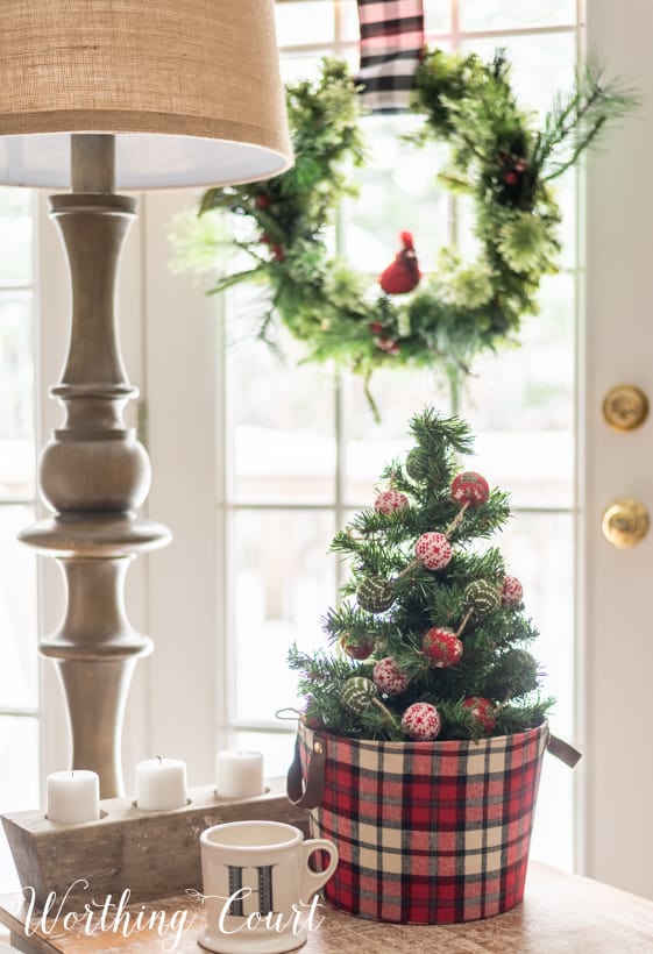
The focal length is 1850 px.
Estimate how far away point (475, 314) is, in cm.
230.9
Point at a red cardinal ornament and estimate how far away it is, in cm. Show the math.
Pixel: (402, 269)
Endpoints: (395, 293), (411, 235)
Size in the image = √((411 - 395)² + (293 - 235)²) = 60 px
True size ≈ 7.7 cm
Distance from the camera = focal length · true size / size in the image = 1850 · 7.7 / 60 = 237.4 cm
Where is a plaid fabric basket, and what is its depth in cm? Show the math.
Pixel: (424, 823)
Endpoints: (289, 790), (529, 832)
Size in the image = √((529 - 289)² + (832 - 790)²) = 244 px
True size ≈ 21.4 cm
Distance from the camera = focal length · true size / size in the image = 1850 · 21.4 / 244 = 162.3 cm
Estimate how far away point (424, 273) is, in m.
2.400
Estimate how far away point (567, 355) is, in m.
2.384
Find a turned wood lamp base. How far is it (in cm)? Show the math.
Pixel: (94, 474)
Endpoints: (90, 134), (104, 795)
Size in the image = √((104 - 90)² + (795 - 134)²) = 661 px
True size ≈ 69.7 cm
Distance from the camera = focal length · true size / size in the image = 1850 · 69.7 / 661 = 195.1 cm
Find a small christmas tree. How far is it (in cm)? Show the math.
Pixel: (425, 609)
Endpoints: (413, 739), (441, 415)
Size in the image = √((441 - 413)² + (739 - 415)²) = 325 px
True size ≈ 29.4 cm
Distance from the camera = focal length · true size / size in the image = 1850 · 29.4 / 325 = 167.4 cm
